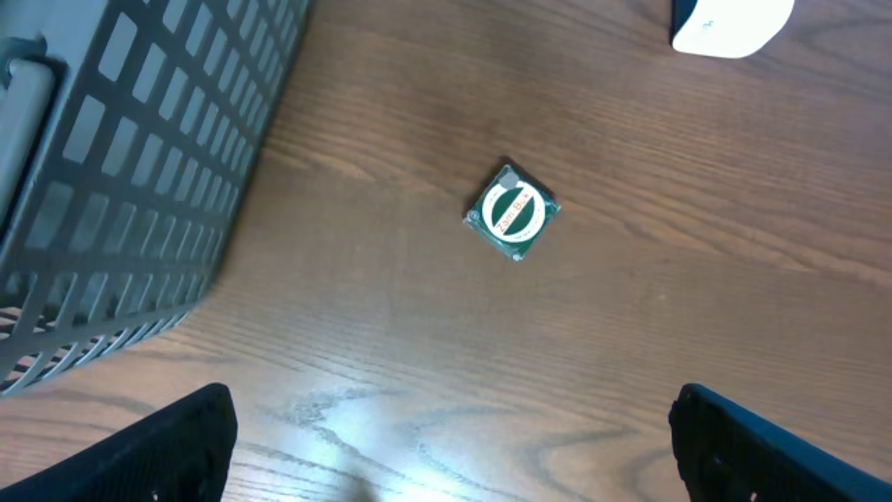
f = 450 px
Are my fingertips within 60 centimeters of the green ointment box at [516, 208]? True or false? true
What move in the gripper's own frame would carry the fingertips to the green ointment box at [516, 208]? 6.0 centimeters to the right; 7.2 centimeters down; 31.0 centimeters forward
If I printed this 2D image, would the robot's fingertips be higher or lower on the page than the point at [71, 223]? lower
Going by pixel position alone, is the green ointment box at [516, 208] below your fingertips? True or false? false
